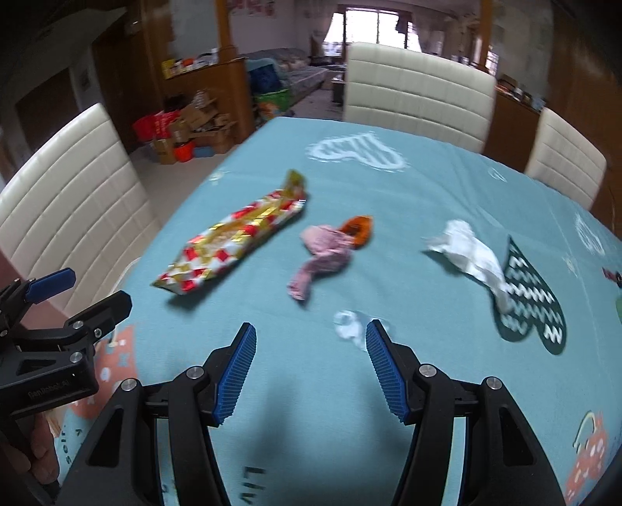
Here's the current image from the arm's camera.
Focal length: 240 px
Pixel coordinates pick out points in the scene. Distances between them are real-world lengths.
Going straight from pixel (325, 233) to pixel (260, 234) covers 6.5 cm.
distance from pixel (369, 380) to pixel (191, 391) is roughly 13.7 cm
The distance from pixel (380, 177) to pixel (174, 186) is 193.0 cm.
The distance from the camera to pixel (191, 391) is 6.3 cm.
